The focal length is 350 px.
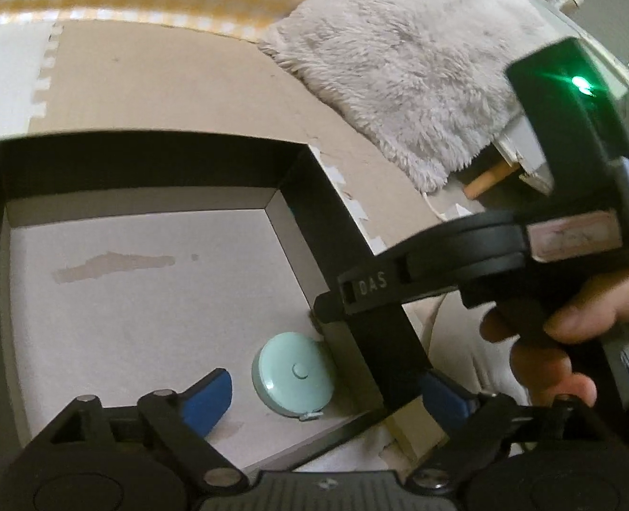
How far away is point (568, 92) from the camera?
82 millimetres

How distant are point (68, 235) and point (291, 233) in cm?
15.0

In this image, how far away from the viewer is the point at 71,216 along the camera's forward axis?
0.179 m

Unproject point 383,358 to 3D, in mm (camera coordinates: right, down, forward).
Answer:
(39, 59, 193)

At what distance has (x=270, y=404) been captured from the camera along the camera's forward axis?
0.583ft

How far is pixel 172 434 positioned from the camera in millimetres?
73

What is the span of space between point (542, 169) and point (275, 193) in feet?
1.519

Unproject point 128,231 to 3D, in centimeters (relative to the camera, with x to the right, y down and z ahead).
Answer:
(-11.6, -1.7, 20.0)

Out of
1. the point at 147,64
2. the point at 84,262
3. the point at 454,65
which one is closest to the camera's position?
the point at 84,262

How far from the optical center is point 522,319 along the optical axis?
0.117 metres

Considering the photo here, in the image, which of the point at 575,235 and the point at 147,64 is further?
the point at 147,64

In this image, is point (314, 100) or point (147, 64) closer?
point (147, 64)

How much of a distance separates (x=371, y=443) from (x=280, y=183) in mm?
190

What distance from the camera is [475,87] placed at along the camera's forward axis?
393 mm

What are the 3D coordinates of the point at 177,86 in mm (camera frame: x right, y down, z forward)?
(-144, -181, 323)

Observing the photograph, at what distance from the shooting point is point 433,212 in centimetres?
45.0

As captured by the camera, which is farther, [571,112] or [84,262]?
[84,262]

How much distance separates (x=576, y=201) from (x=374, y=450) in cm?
18.8

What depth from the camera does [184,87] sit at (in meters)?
0.327

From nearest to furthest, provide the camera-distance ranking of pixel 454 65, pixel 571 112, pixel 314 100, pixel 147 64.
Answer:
pixel 571 112, pixel 147 64, pixel 454 65, pixel 314 100

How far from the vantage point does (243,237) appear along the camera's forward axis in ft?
0.803

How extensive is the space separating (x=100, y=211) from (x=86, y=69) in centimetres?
20.7

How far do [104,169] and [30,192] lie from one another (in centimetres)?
4.7
